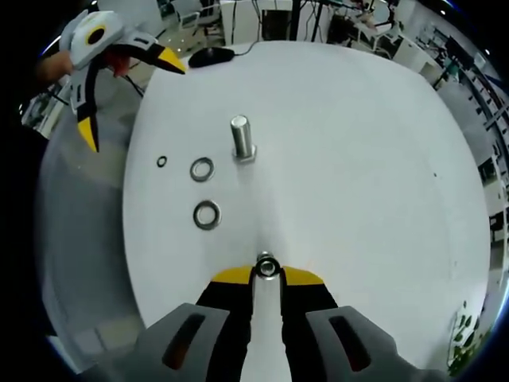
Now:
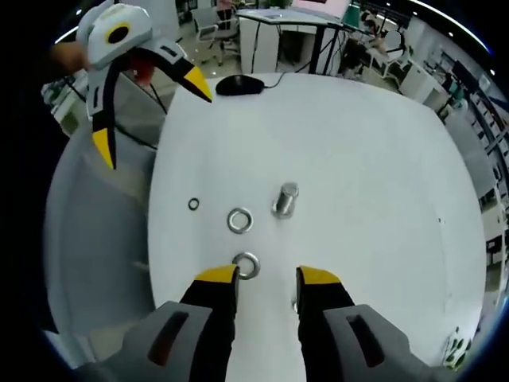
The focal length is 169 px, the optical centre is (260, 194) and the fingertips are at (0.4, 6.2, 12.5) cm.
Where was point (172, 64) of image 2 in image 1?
[146, 50]
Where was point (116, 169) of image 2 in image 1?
[99, 151]
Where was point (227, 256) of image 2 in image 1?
[188, 208]
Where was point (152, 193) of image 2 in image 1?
[128, 163]
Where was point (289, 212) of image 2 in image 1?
[250, 154]
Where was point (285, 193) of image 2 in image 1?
[234, 126]
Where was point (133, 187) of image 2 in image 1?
[113, 163]
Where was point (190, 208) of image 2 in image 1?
[158, 166]
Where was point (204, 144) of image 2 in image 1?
[176, 110]
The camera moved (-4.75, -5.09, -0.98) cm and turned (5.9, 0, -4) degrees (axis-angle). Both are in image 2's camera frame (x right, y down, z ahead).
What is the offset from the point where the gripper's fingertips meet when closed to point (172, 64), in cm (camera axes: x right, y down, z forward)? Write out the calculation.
In image 1: (146, 50)
Lens distortion: too large to triangulate
Depth ~ 13.1 cm
Right of the camera ~ -10.1 cm
Down from the camera ~ -14.9 cm
From the fingertips = (right, down, depth) - fingertips = (-10.1, -14.9, 13.1) - (0.4, 6.2, 12.5) = (-10.5, -21.1, 0.6) cm
Would the fingertips close on that exact spot? no
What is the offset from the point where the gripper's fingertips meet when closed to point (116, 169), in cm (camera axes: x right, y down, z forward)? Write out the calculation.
In image 1: (99, 151)
Lens distortion: too large to triangulate
Depth ~ 19.1 cm
Right of the camera ~ -22.7 cm
Down from the camera ~ -4.0 cm
From the fingertips = (right, down, depth) - fingertips = (-22.7, -4.0, 19.1) - (0.4, 6.2, 12.5) = (-23.1, -10.2, 6.6) cm
Would the fingertips close on that exact spot? no
